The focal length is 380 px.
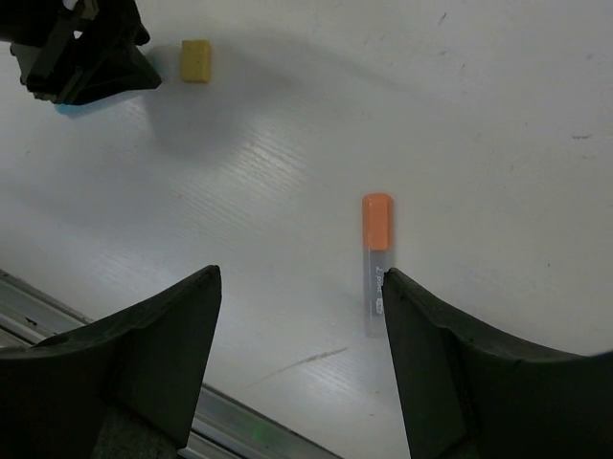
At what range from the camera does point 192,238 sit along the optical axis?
0.327 m

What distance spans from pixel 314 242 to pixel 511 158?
0.177 metres

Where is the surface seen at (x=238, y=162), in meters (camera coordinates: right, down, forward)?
(-0.066, -0.055, 0.322)

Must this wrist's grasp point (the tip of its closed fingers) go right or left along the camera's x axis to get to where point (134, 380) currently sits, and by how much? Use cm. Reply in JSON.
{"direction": "left", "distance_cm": 3.3}

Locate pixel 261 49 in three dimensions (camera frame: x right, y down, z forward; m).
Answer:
(-0.046, -0.151, 0.318)

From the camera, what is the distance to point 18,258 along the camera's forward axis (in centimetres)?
33.9

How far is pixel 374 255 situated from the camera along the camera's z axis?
0.313 meters

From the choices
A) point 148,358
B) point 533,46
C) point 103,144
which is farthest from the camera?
point 103,144

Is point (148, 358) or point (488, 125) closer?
point (148, 358)

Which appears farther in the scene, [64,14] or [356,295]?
[356,295]

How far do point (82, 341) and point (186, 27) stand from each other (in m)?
0.321

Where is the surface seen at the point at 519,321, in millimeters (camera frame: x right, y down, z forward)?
(170, 79, 309)

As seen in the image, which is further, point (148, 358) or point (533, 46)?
point (533, 46)

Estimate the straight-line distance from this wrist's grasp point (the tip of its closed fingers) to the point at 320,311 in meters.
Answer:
0.180

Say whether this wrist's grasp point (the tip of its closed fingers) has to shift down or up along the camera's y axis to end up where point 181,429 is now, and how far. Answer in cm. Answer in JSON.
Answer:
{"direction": "down", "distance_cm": 4.0}

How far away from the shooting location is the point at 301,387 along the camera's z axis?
0.324 metres

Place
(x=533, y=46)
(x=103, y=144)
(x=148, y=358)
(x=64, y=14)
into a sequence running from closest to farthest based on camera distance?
(x=148, y=358), (x=64, y=14), (x=533, y=46), (x=103, y=144)

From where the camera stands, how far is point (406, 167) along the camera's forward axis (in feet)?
1.024

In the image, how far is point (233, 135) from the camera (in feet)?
1.054

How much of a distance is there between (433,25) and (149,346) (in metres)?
0.324

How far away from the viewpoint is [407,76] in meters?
0.310

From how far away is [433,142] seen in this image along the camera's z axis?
1.018 ft

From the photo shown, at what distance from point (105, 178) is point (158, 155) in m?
0.053

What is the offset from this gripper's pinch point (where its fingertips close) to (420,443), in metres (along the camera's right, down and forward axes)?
(0.033, 0.037, -0.053)

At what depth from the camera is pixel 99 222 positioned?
332 millimetres

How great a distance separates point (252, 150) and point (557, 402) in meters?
0.299

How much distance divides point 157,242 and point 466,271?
0.266 m
